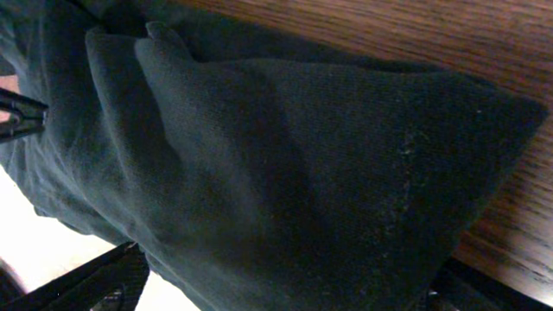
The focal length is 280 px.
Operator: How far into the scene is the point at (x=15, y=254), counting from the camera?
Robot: 32.9 cm
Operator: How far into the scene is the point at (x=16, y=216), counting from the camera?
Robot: 29.7 cm
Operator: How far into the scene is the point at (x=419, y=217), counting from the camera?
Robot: 7.2 cm
